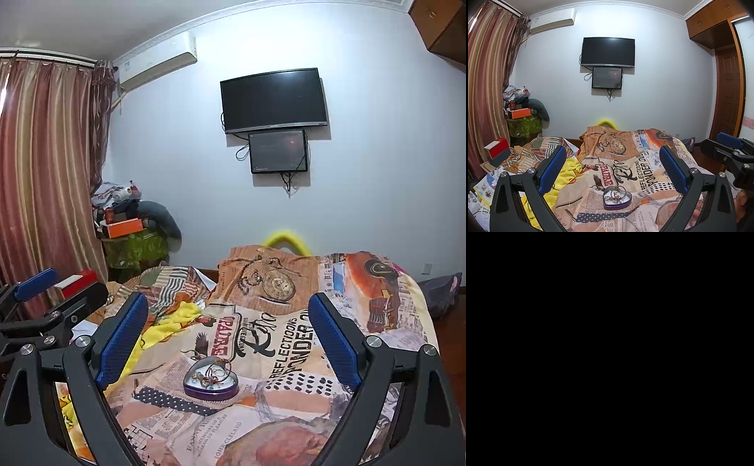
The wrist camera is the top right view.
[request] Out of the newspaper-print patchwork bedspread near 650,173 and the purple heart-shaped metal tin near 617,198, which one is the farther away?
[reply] The newspaper-print patchwork bedspread.
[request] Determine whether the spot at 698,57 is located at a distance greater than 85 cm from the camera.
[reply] Yes.
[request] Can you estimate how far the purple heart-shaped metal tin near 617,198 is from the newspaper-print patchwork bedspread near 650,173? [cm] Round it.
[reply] About 22 cm.
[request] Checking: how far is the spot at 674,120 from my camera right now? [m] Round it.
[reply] About 1.68 m.
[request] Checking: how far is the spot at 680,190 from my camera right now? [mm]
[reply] About 63 mm.
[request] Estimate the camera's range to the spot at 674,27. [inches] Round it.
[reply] About 52 in.
